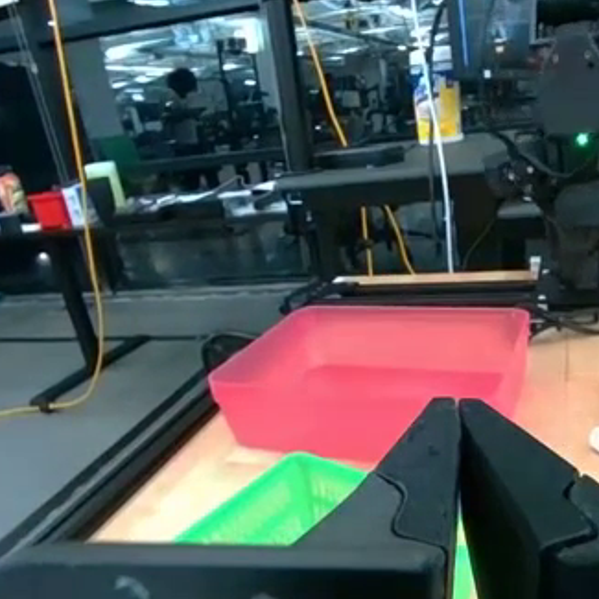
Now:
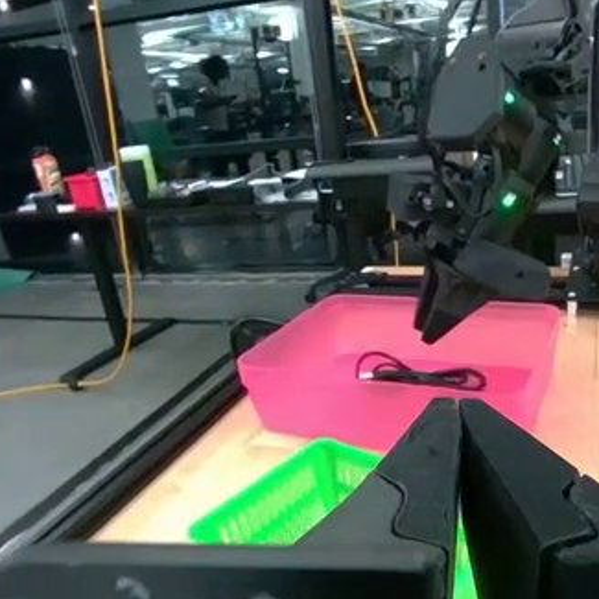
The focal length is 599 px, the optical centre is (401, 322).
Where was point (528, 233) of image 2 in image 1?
[497, 238]
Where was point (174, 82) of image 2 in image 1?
[139, 96]
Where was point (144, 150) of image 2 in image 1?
[110, 166]
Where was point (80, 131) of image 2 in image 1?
[43, 149]
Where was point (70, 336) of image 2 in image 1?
[40, 358]
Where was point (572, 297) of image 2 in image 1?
[542, 300]
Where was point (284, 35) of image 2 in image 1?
[250, 47]
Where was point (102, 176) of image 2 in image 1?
[67, 193]
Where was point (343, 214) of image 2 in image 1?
[313, 225]
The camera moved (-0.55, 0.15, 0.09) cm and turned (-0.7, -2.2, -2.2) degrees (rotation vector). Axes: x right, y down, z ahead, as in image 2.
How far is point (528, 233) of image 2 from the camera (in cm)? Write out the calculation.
Match in image 1: (497, 238)
Lens distortion: small
Without the rotation = (497, 238) rotated by (0.7, 2.2, 2.2) degrees = (524, 234)
Shift in x = 524 - 528 = -4 px, too small to triangulate
Depth by eye ~ 103.6 cm
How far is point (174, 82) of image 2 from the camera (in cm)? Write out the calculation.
Match in image 1: (139, 96)
Lens distortion: small
Without the rotation = (139, 96) rotated by (0.7, 2.2, 2.2) degrees = (174, 82)
Shift in x = 174 - 174 = 0 px, too small to triangulate
Depth by eye ~ 357.1 cm
